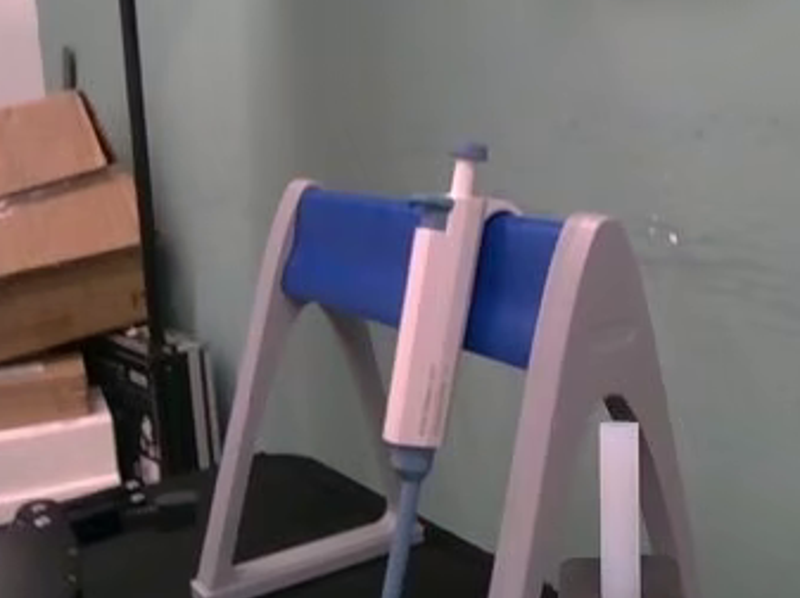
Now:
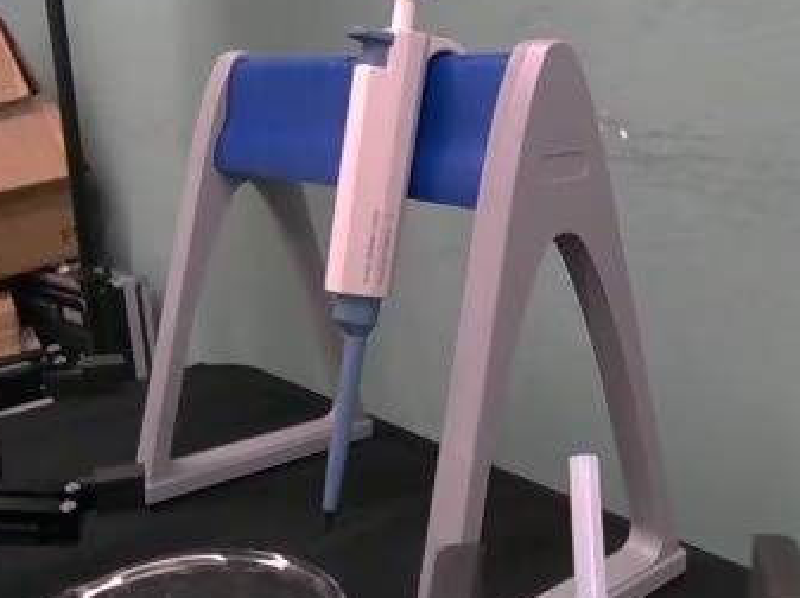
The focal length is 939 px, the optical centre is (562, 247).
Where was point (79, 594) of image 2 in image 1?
out of view
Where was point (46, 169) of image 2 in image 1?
[119, 236]
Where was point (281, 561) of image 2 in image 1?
out of view
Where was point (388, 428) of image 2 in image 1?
[440, 534]
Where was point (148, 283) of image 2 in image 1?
[210, 349]
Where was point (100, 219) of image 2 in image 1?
[168, 282]
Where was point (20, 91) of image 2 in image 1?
[98, 161]
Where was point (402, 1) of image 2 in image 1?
[461, 167]
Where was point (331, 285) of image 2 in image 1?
[389, 436]
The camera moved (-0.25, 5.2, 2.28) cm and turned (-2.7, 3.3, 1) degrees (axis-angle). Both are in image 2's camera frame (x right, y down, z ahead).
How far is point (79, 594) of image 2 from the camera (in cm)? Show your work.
Same point in image 1: out of view, so can't triangulate
Estimated depth ≈ 27.1 cm
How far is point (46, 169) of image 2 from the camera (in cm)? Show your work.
Same point in image 1: (119, 236)
Lens distortion: small
With the camera's turn undone = (119, 236) rotated by (2.7, -3.3, -1) degrees = (50, 199)
Shift in y = 199 − 169 = 30 px
Pixels from centre = 199 − 247 = -48 px
Depth = (focal length × move down − pixels from centre × move ahead) / shift = (939 × 5.2 − (-48) × 2.28) / 30 = (4882.8 − (-109.44)) / 30 = 4992.24 / 30 = 166.4 cm
